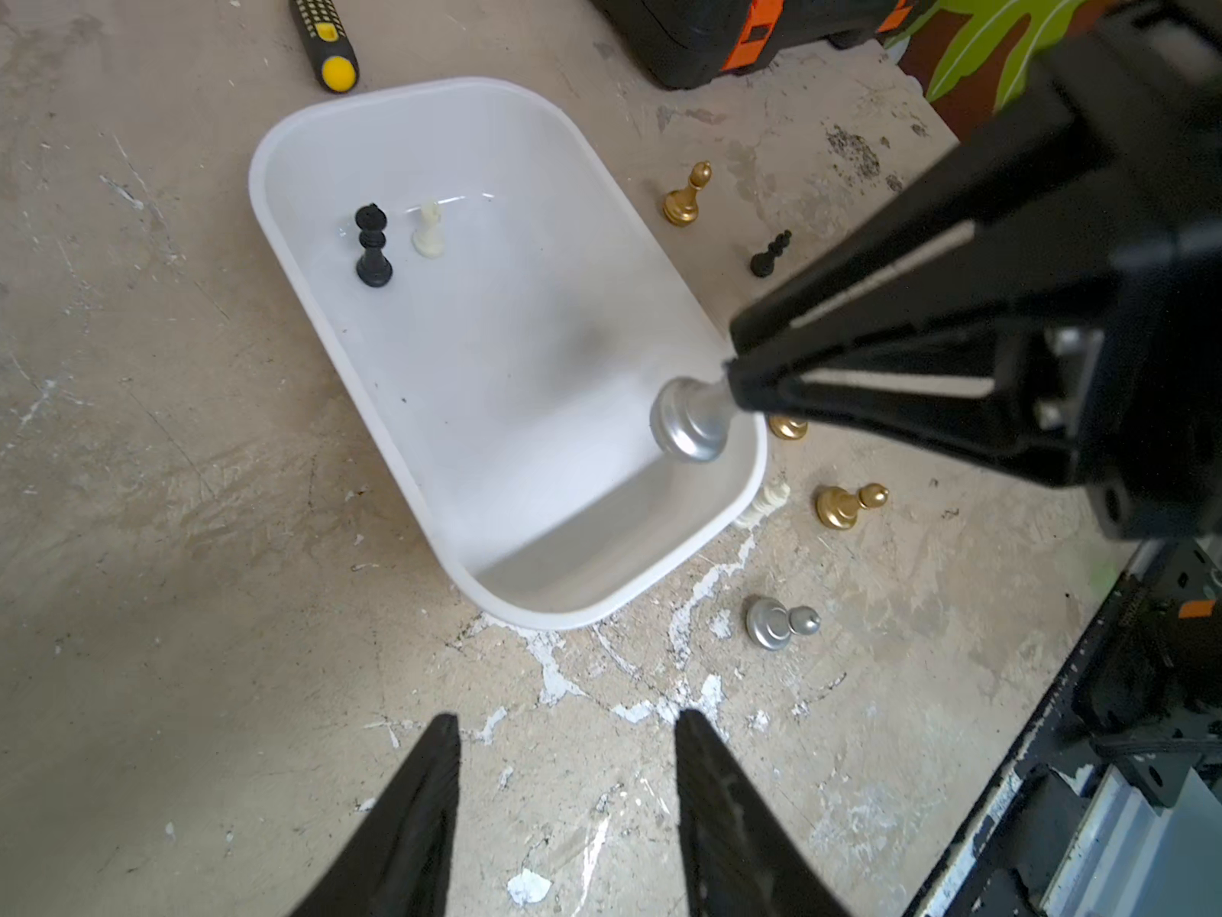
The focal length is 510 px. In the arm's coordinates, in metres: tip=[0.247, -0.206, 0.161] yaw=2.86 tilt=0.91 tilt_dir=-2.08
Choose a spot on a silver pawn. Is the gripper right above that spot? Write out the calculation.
Silver pawn: at (780, 620)
Where the gripper would land: (480, 709)
Gap right in the picture ≈ 0.151 m
Gap up in the picture ≈ 0.039 m
Picture right, in the arm's axes = (cos(yaw), sin(yaw)) = (cos(2.86), sin(2.86)) = (-0.961, 0.278)
Picture up, in the arm's axes = (-sin(yaw), cos(yaw)) = (-0.278, -0.961)
Move = gap right × picture right + gap up × picture up = 0.151 × (-0.961, 0.278) + 0.039 × (-0.278, -0.961) = (-0.156, 0.004) m
New position = tip + move = (0.247, -0.206) + (-0.156, 0.004) = (0.091, -0.202) m
Distance to move = √((-0.156)² + 0.004²) = 0.156 m
Lined up (within 0.02 m)? 0.156 ≥ 0.02, so no
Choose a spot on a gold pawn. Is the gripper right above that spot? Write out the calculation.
Gold pawn: at (848, 506)
Where the gripper would land: (480, 709)
Gap right in the picture ≈ 0.209 m
Gap up in the picture ≈ 0.102 m
Picture right, in the arm's axes = (cos(yaw), sin(yaw)) = (cos(2.86), sin(2.86)) = (-0.961, 0.278)
Picture up, in the arm's axes = (-sin(yaw), cos(yaw)) = (-0.278, -0.961)
Move = gap right × picture right + gap up × picture up = 0.209 × (-0.961, 0.278) + 0.102 × (-0.278, -0.961) = (-0.229, -0.040) m
New position = tip + move = (0.247, -0.206) + (-0.229, -0.040) = (0.018, -0.246) m
Distance to move = √((-0.229)² + (-0.040)²) = 0.232 m
Lined up (within 0.02 m)? 0.232 ≥ 0.02, so no
